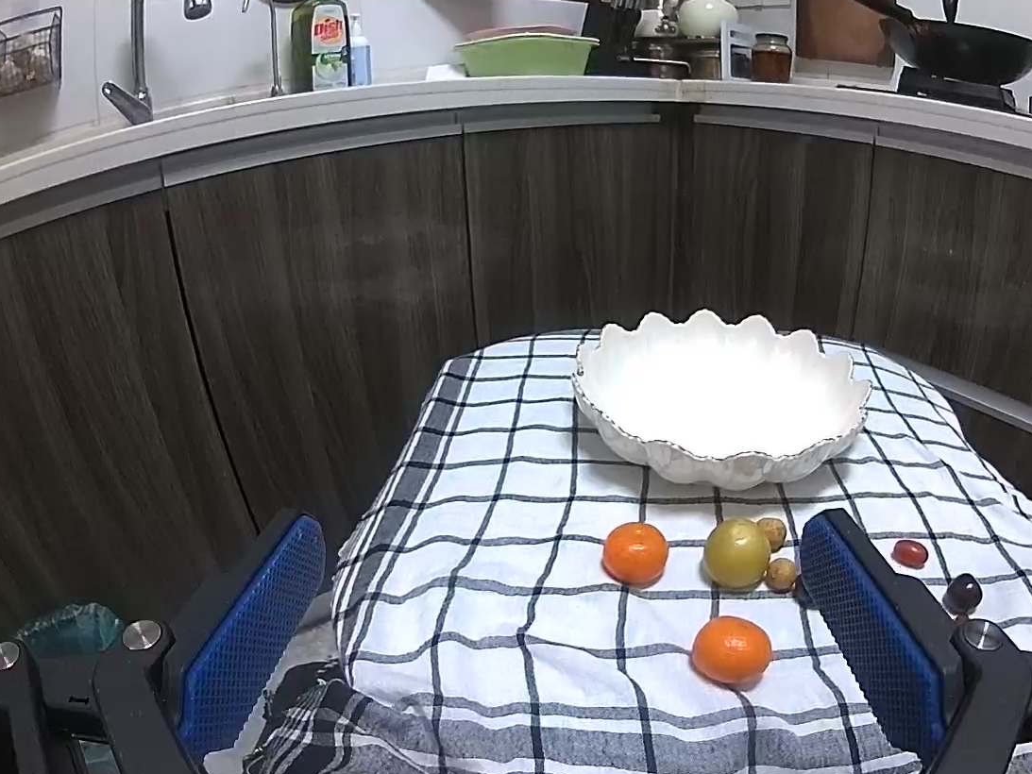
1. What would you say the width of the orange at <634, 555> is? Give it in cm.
4 centimetres.
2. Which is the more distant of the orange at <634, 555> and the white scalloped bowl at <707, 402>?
The white scalloped bowl.
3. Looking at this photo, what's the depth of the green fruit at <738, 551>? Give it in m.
0.36 metres.
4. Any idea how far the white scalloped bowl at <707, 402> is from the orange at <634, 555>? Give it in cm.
26 centimetres.
